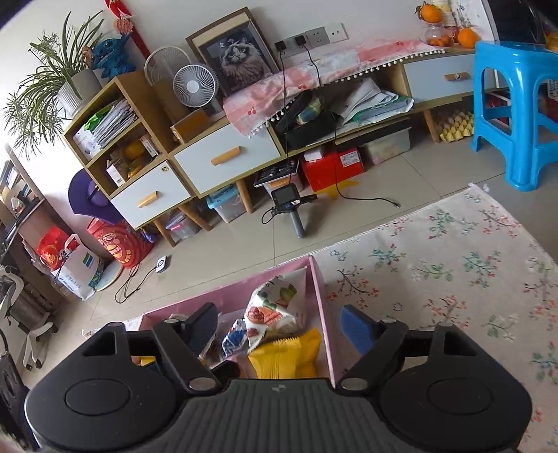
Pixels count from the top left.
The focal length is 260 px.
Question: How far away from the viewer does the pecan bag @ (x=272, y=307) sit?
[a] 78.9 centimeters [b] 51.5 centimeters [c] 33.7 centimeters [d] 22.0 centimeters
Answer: [d]

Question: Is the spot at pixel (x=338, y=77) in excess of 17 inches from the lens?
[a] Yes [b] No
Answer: [a]

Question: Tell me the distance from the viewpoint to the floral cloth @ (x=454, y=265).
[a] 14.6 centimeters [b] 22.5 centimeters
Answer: [b]

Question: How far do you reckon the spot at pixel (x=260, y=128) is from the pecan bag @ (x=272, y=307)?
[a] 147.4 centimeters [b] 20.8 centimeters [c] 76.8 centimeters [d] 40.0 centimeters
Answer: [c]

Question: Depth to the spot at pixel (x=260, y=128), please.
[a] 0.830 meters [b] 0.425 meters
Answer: [a]

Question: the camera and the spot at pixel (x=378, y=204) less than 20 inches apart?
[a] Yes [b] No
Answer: [b]

